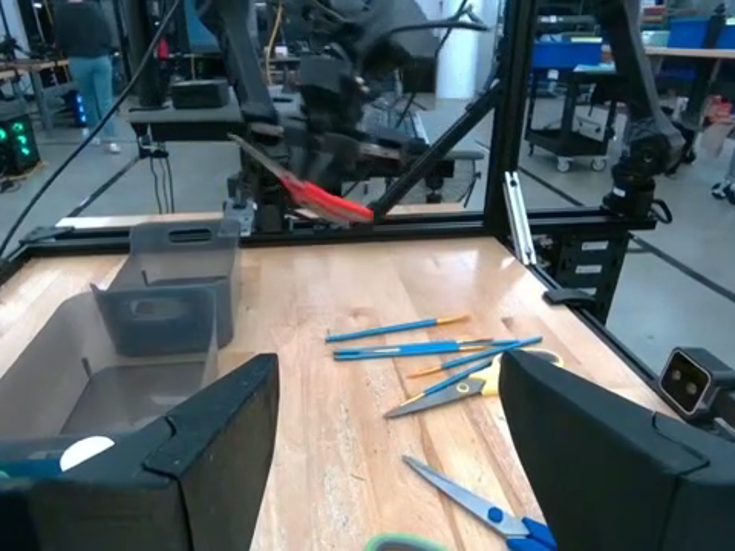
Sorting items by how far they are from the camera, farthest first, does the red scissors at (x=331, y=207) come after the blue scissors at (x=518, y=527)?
no

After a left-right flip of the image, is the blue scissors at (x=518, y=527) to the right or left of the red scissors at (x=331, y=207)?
left

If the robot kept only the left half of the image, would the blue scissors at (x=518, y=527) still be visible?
no

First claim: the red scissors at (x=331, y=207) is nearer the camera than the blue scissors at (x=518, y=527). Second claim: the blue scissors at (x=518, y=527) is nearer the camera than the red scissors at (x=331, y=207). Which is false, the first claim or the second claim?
the first claim

